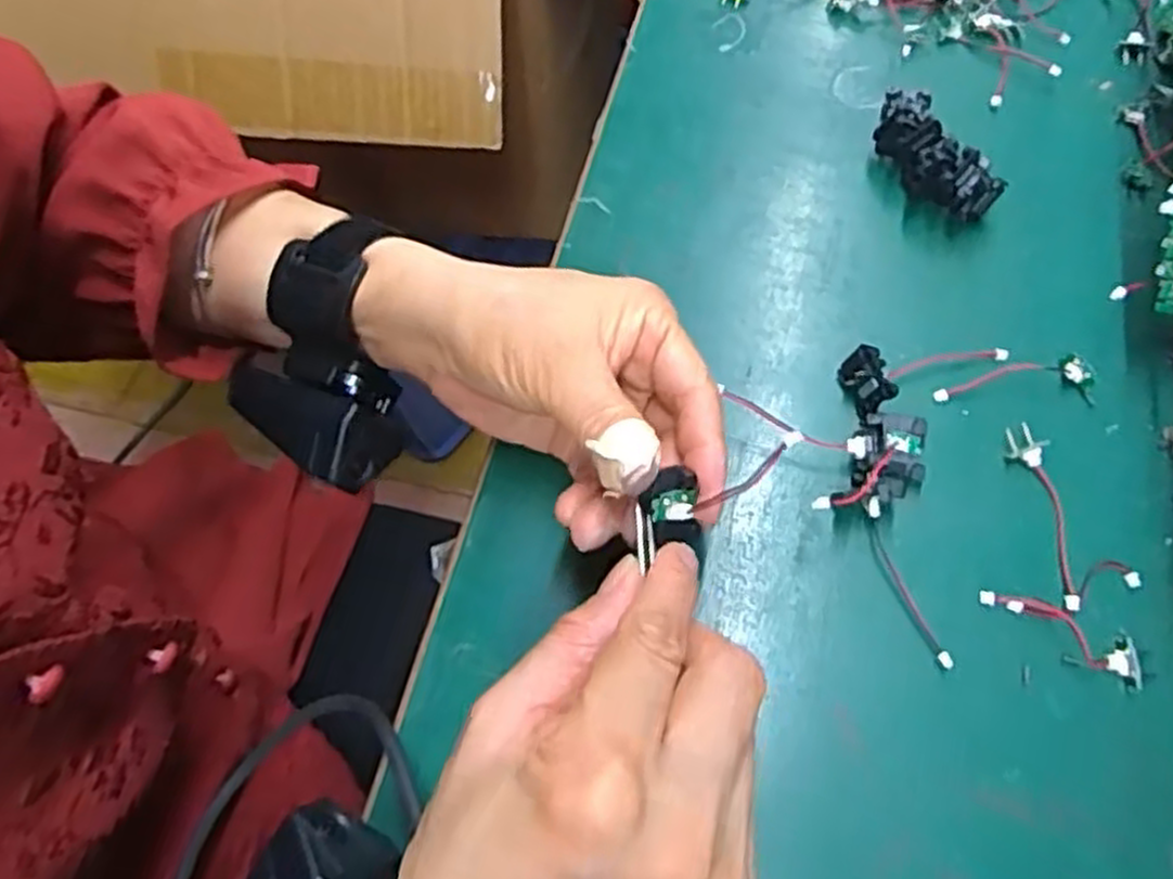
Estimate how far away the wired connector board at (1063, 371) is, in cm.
33.3
